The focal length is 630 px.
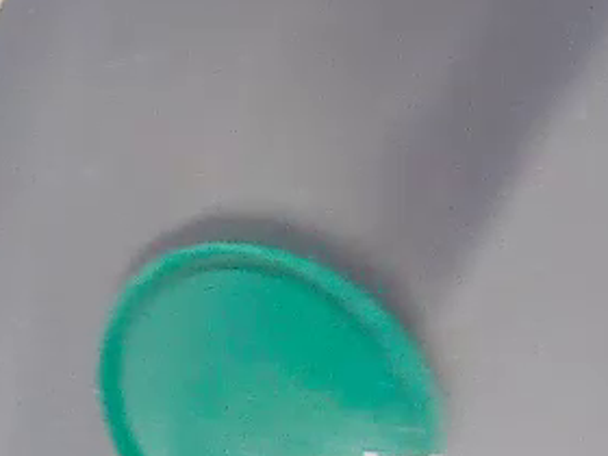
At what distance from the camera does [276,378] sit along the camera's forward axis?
13.4cm

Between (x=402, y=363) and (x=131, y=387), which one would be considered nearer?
(x=402, y=363)

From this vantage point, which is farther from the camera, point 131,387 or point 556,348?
point 131,387

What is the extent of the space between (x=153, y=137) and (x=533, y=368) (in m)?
0.103

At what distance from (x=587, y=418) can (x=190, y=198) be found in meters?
0.103

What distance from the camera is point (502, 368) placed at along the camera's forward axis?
0.407ft

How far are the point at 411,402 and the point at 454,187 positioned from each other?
0.153 feet

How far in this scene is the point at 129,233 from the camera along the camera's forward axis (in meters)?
0.147

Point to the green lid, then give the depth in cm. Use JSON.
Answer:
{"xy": [266, 391], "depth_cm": 13.5}

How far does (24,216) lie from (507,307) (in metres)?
0.134

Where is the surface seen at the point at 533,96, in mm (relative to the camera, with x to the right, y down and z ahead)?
(47, -28, 121)

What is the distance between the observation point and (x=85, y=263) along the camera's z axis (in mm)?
151

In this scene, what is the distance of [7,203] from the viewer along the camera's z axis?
0.160 meters

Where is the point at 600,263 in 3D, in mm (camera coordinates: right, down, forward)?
(61, 8, 118)

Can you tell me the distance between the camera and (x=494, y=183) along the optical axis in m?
0.124

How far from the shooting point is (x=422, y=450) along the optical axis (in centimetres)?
12.6

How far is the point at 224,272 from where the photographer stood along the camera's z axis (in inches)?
5.38
